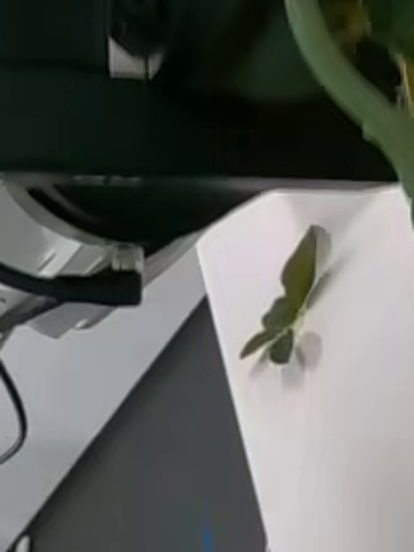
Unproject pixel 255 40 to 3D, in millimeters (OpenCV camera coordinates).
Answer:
(8, -38, 128)

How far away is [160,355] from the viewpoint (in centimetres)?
293.9

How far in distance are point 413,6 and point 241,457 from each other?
2.070 meters

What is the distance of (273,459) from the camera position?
1.886 feet

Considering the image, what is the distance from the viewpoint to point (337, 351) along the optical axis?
0.571 meters

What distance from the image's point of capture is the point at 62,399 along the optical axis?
116.03 inches

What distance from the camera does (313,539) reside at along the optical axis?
49.0 cm

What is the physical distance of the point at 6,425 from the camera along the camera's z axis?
2.960 metres

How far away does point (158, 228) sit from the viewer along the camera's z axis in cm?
21.1

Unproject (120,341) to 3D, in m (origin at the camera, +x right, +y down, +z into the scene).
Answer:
(-0.316, 0.243, 2.871)

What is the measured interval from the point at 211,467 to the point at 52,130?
7.000ft

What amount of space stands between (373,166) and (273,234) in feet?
2.017

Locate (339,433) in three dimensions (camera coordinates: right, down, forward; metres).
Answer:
(0.089, 0.106, 0.520)

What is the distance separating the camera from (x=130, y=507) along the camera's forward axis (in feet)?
8.287

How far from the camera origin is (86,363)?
9.487 feet

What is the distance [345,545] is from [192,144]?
1.214 ft

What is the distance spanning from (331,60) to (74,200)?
9.6cm

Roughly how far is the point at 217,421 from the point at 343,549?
6.158ft
